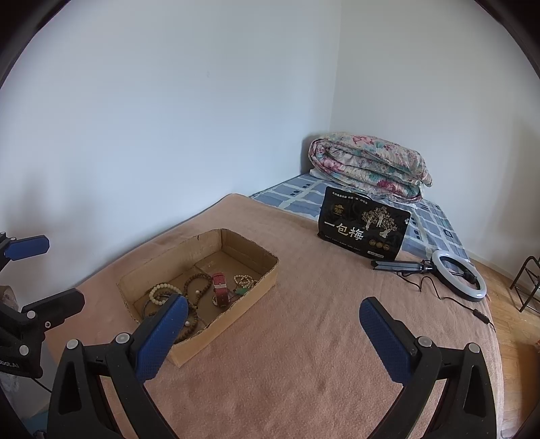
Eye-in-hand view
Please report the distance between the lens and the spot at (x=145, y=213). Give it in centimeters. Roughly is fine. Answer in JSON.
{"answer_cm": 46}

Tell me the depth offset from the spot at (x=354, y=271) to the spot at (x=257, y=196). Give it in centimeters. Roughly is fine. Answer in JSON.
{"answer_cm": 39}

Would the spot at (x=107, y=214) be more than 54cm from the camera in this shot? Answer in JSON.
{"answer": false}

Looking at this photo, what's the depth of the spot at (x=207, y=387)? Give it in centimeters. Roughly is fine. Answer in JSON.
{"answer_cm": 22}

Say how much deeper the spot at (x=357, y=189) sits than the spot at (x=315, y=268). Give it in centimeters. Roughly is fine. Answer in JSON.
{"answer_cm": 63}

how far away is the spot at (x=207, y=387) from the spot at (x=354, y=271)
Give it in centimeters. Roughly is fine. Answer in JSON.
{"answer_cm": 40}

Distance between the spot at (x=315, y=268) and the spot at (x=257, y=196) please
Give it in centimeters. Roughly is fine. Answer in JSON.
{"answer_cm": 48}

